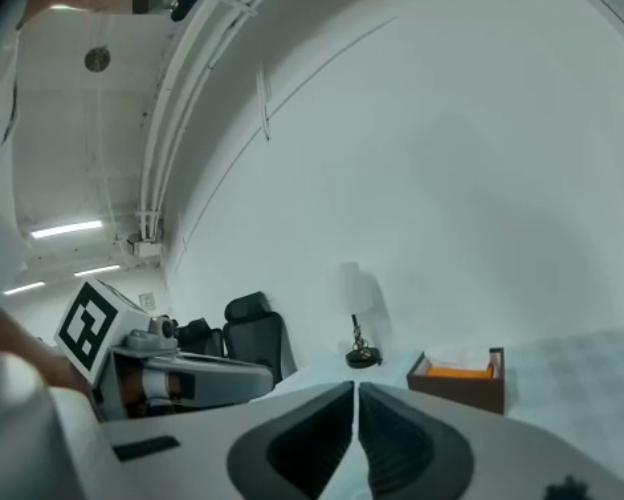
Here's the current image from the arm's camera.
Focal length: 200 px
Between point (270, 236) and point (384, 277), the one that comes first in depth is point (384, 277).
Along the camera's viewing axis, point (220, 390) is 13.4 cm out.
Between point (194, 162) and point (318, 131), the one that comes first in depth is point (318, 131).
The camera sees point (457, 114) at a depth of 48.9 cm.
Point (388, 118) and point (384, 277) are 60.6 cm apart.
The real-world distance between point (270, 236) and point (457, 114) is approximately 106.3 cm.
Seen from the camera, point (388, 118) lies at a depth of 66.4 cm.
